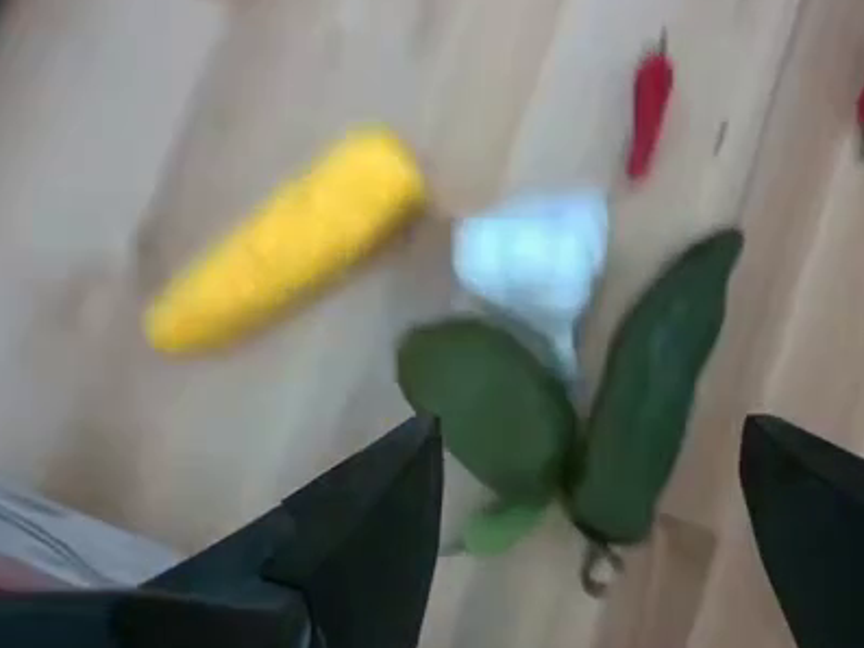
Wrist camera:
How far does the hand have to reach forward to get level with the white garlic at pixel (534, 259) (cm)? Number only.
13.4

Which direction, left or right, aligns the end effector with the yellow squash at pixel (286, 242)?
left

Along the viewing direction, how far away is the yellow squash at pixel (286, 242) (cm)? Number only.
25.3

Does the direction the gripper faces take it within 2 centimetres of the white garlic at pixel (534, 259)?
yes

